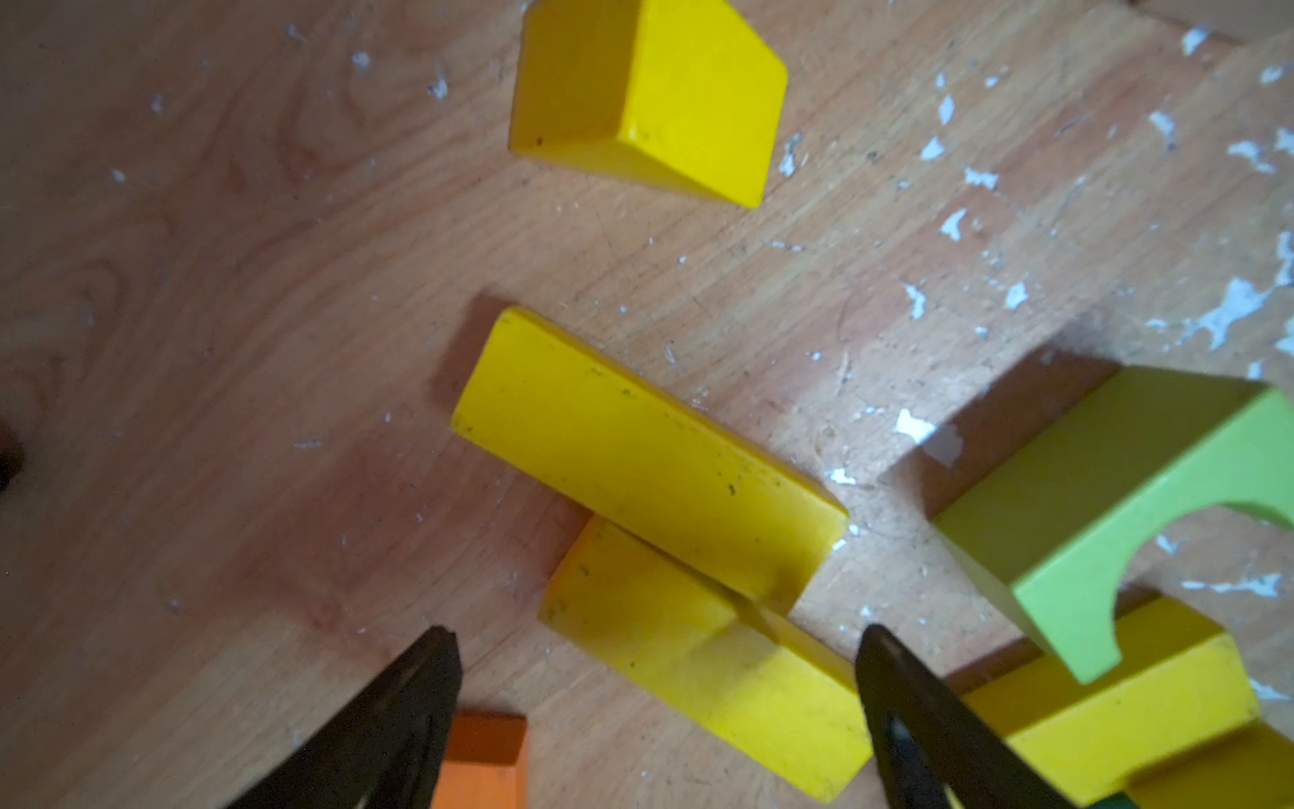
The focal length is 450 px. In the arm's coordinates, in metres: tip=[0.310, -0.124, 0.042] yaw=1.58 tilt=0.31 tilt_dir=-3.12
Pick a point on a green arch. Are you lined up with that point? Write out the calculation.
Green arch: at (1120, 503)
Going straight down, the gripper lands at: (654, 601)
Gap right in the image ≈ 0.091 m
Gap up in the image ≈ 0.030 m
Image right, in the arm's axes = (cos(yaw), sin(yaw)) = (cos(1.58), sin(1.58)) = (-0.009, 1.000)
Image up, in the arm's axes = (-sin(yaw), cos(yaw)) = (-1.000, -0.009)
Move = gap right × image right + gap up × image up = 0.091 × (-0.009, 1.000) + 0.030 × (-1.000, -0.009) = (-0.031, 0.091) m
Target = tip + move = (0.310, -0.124) + (-0.031, 0.091) = (0.279, -0.033) m
Distance to move = √((-0.031)² + 0.091²) = 0.096 m
Lined up (within 0.02 m)? 0.096 ≥ 0.02, so no
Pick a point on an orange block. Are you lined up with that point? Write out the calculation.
Orange block: at (483, 756)
Going straight down, the gripper lands at: (654, 601)
Gap right in the image ≈ -0.045 m
Gap up in the image ≈ -0.042 m
Image right, in the arm's axes = (cos(yaw), sin(yaw)) = (cos(1.58), sin(1.58)) = (-0.009, 1.000)
Image up, in the arm's axes = (-sin(yaw), cos(yaw)) = (-1.000, -0.009)
Move = gap right × image right + gap up × image up = -0.045 × (-0.009, 1.000) + (-0.042) × (-1.000, -0.009) = (0.042, -0.045) m
Target = tip + move = (0.310, -0.124) + (0.042, -0.045) = (0.352, -0.169) m
Distance to move = √(0.042² + (-0.045)²) = 0.062 m
Lined up (within 0.02 m)? 0.062 ≥ 0.02, so no
